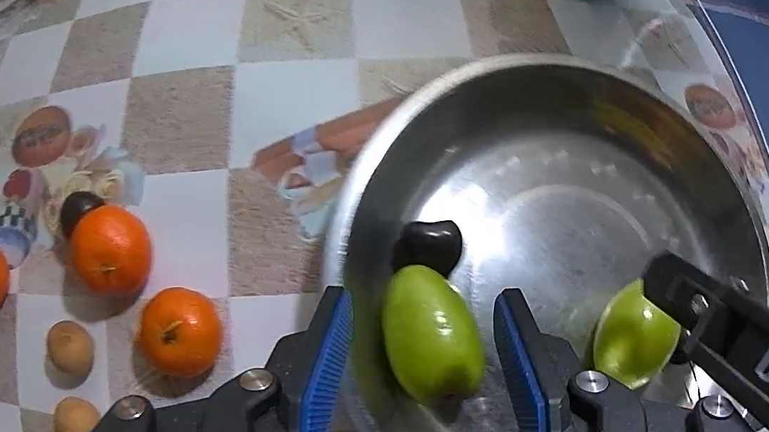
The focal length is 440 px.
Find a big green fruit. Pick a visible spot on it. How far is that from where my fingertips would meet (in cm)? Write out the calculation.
Where the fingertips would meet: pixel (417, 296), depth ~ 13.1 cm
Big green fruit: pixel (432, 341), depth ~ 15.0 cm
Ahead = object depth - fingertip depth = 15.0 - 13.1 = 1.9 cm
Right of the fingertips ~ 0.5 cm
Down from the fingertips ~ 2.3 cm
Straight-line distance = sqrt(ahead**2 + right**2 + down**2) = sqrt(1.9**2 + 0.5**2 + 2.3**2) = 3.0 cm
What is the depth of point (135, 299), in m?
0.167
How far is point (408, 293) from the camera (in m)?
0.160
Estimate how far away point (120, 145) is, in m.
0.192
